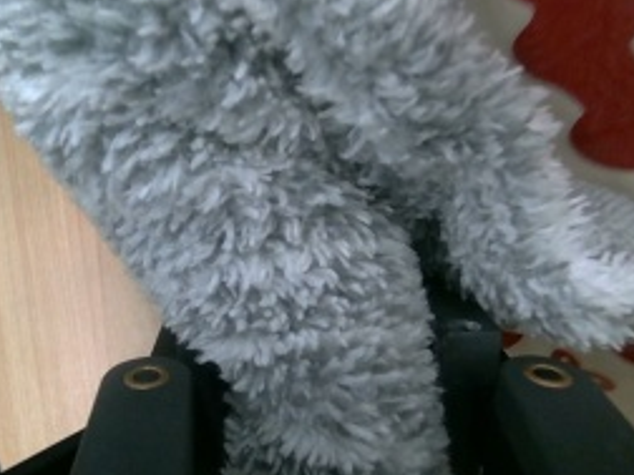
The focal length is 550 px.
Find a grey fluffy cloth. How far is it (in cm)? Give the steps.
Location: (272, 111)
Endpoints: (150, 290), (537, 91)
Apparent size = √((537 − 150)² + (290 − 91)²) = 435 px
Physical size ≈ 5.7 cm
Depth = focal length × physical size ÷ apparent size = 550 × 5.7 ÷ 435 = 7.2 cm
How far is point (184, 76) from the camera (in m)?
0.066
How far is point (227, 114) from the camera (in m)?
0.068
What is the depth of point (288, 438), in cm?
7.4
